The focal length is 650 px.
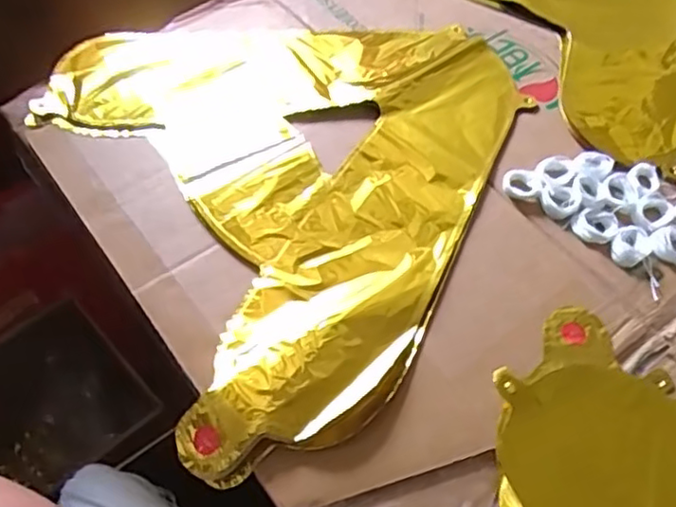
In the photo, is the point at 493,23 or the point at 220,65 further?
the point at 493,23

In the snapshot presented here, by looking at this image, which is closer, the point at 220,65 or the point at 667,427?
the point at 667,427

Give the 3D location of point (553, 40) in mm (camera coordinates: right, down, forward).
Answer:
(202, -200, 593)

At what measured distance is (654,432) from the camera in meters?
0.37

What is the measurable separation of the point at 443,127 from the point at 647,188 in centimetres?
16.2

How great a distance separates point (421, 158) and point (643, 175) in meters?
0.17

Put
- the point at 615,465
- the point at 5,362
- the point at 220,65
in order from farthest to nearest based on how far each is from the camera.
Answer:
the point at 5,362 → the point at 220,65 → the point at 615,465

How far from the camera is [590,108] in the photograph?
52.7cm

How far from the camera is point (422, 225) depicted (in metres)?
0.46

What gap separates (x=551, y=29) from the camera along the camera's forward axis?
0.61 m

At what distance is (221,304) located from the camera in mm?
434

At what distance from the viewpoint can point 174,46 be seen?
58.5 centimetres

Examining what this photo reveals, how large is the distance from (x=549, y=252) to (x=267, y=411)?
0.22 meters

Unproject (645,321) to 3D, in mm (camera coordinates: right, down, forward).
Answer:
(202, 45, 413)

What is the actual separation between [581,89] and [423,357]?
0.29 meters

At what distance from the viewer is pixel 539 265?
1.446 ft

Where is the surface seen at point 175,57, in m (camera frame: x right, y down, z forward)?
(-0.141, -0.172, 0.579)

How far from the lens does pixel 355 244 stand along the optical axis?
449mm

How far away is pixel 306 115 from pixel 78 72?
201 millimetres

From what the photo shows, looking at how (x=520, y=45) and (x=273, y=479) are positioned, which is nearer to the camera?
(x=273, y=479)

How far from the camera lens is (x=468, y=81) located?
1.790 ft

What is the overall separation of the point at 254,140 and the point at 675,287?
330mm

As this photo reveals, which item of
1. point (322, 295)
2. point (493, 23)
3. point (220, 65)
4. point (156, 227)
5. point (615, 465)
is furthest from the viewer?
point (493, 23)
